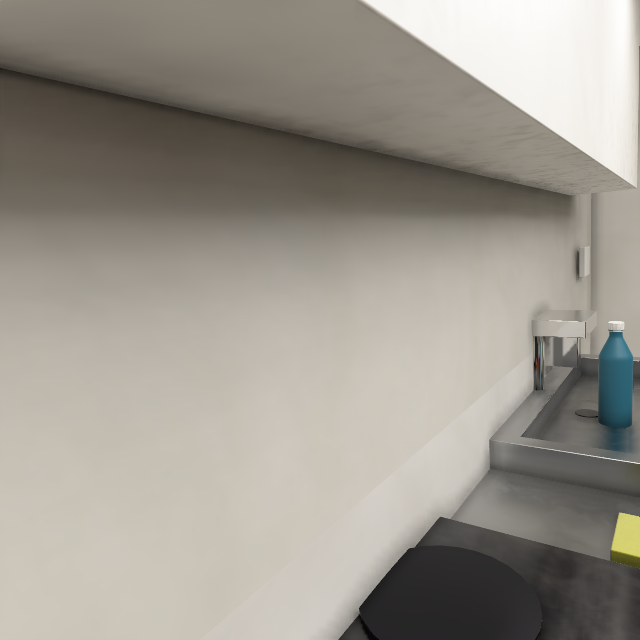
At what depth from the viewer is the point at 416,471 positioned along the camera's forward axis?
2.359 ft

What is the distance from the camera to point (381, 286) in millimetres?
622

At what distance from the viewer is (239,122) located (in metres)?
0.418

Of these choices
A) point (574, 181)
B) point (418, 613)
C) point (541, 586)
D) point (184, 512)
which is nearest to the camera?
point (184, 512)

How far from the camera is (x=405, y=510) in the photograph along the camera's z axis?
693mm

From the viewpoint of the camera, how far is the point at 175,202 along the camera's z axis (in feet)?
1.205

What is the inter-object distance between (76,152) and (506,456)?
915 mm

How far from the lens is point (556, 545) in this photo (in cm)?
74.2

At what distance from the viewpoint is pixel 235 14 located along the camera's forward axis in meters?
0.230

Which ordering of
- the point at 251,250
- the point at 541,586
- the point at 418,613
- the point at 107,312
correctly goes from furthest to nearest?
the point at 541,586 > the point at 418,613 > the point at 251,250 > the point at 107,312

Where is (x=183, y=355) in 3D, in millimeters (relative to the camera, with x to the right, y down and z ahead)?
(-101, 26, 377)

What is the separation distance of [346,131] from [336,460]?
1.106ft

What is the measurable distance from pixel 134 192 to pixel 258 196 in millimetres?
123

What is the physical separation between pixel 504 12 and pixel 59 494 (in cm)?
46.8

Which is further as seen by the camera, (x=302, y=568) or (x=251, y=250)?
(x=302, y=568)

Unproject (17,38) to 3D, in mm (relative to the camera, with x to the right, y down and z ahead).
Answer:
(-142, -132, 238)

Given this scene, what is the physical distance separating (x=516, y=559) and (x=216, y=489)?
474 mm

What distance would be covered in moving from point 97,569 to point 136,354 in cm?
13.8

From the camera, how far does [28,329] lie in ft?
0.941

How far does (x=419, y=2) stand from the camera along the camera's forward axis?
275 millimetres

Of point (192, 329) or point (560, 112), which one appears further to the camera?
point (560, 112)

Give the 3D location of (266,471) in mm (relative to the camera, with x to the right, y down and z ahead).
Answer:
(-48, 136, 456)
